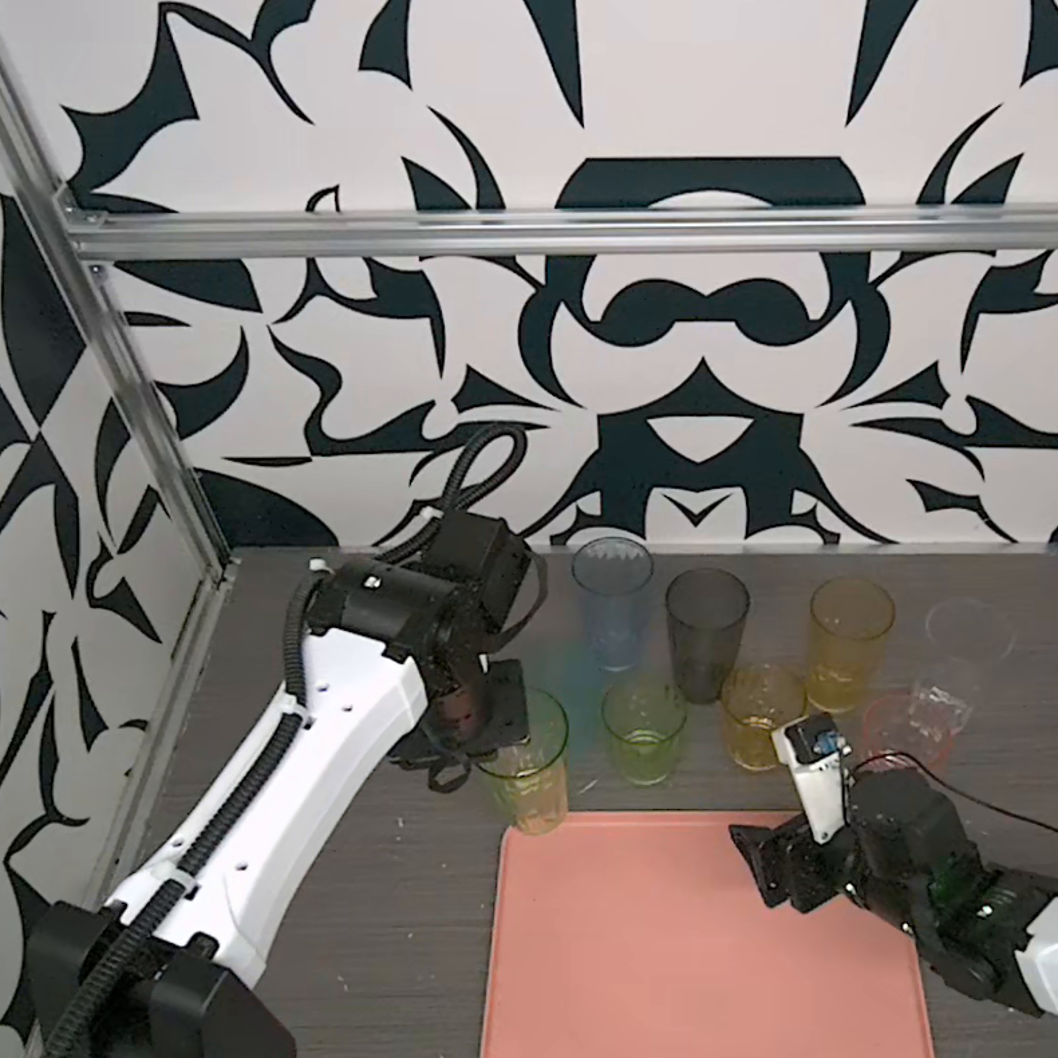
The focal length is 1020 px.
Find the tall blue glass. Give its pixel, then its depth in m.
(612, 573), 1.066 m
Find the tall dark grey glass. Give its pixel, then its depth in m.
(707, 610), 1.020 m
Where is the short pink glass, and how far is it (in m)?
(899, 731), 1.032 m
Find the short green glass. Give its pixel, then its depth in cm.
(639, 715), 105.1 cm
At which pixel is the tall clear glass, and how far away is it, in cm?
(963, 639), 98.2 cm
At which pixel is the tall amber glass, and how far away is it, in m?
(849, 615), 1.004 m
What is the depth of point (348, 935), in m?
0.948
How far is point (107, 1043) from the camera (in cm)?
46.4
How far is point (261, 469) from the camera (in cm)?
120.4
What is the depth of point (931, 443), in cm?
119.6
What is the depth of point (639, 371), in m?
1.101
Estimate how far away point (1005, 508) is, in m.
1.243
